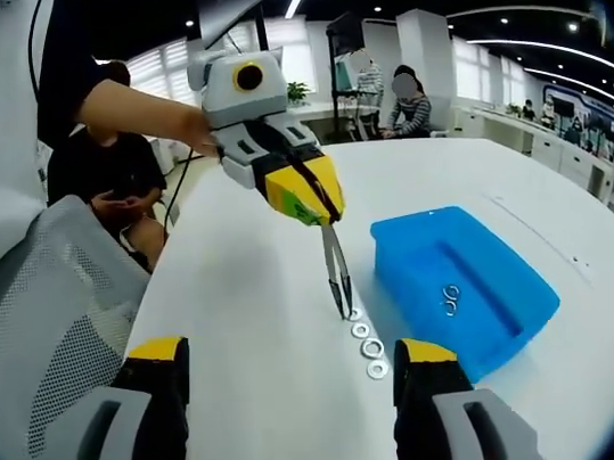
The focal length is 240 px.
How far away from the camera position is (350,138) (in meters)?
2.21

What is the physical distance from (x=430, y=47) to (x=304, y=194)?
4424 millimetres

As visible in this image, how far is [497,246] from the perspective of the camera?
181mm

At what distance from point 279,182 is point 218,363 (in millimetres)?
149

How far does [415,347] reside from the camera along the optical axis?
80mm

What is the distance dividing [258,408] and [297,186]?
155 mm

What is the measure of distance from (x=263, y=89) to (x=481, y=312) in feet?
0.92

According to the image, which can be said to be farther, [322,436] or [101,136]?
[101,136]

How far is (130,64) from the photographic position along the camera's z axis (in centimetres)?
276.4

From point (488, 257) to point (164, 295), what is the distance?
0.35 meters

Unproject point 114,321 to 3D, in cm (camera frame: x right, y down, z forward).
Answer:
(-23.9, 11.5, 21.3)

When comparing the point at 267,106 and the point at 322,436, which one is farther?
the point at 267,106

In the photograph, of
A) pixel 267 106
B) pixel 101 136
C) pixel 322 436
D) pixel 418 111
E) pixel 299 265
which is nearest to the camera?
pixel 322 436

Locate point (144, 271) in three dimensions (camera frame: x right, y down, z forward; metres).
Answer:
(-0.215, 0.055, 0.263)

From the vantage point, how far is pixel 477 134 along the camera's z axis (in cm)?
227.7

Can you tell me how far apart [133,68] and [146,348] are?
5.20 meters

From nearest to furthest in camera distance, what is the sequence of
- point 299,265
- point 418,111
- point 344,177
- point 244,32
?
1. point 299,265
2. point 344,177
3. point 418,111
4. point 244,32

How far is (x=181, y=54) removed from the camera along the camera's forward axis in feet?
9.90

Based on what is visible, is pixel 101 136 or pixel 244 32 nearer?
pixel 101 136

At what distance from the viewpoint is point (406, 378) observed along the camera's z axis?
67 mm

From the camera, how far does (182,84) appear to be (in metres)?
3.33

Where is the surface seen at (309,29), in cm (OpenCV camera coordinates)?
(10.3, -362.3, 321.5)

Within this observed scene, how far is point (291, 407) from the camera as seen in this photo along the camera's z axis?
13.2 centimetres
